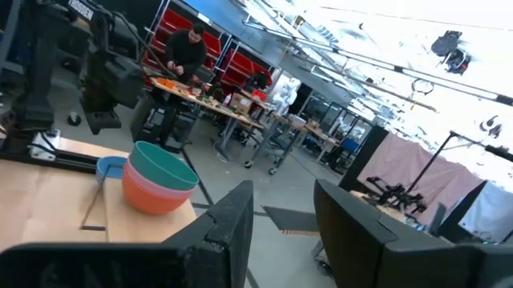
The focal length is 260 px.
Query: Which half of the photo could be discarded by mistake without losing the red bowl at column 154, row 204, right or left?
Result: right
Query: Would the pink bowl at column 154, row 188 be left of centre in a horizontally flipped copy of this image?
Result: no
